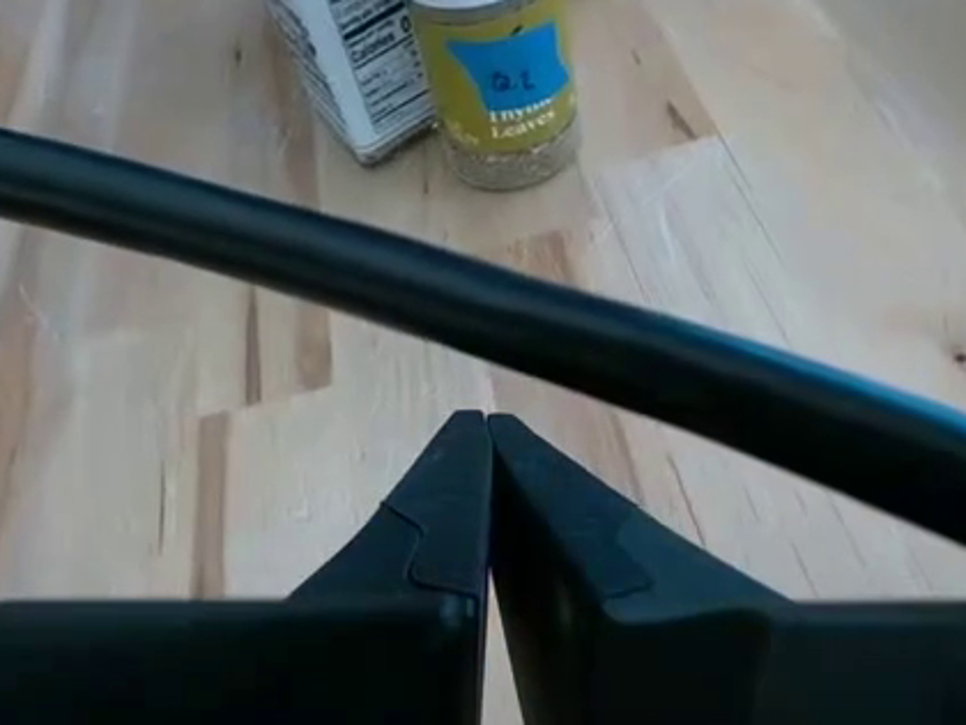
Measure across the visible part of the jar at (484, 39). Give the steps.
True size: about 4.0 cm
Edge pixels: (419, 46), (568, 32)
Size in pixels = sqrt((568 - 419)^2 + (46 - 32)^2) = 150 px
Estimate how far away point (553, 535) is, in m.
0.07
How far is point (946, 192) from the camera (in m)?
0.20
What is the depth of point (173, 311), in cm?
24.3
